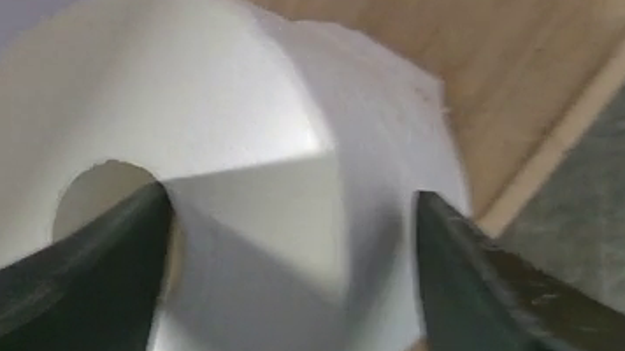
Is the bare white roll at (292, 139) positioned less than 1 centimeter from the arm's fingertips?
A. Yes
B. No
B
